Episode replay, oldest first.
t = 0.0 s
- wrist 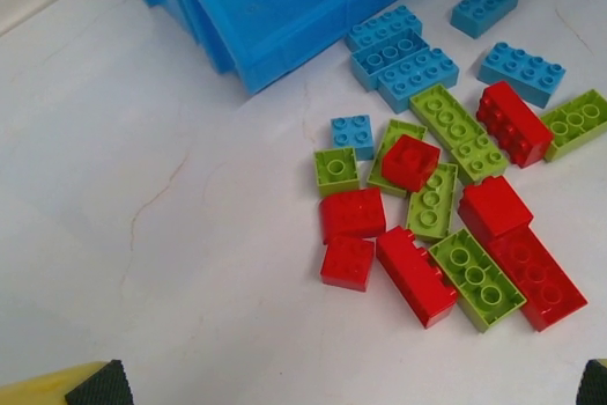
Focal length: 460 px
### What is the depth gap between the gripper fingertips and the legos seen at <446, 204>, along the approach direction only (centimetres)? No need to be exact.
24

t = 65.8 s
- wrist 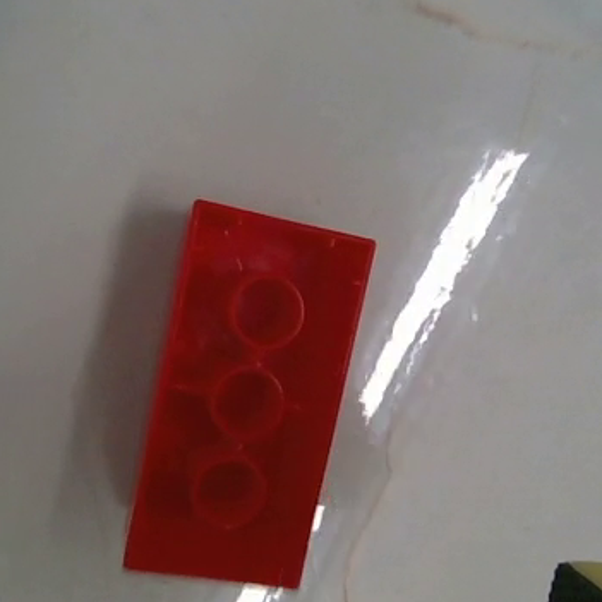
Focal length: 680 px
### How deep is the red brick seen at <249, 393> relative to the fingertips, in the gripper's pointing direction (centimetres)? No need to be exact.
3

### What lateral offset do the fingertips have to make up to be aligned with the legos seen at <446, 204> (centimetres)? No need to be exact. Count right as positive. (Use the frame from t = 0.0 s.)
+7

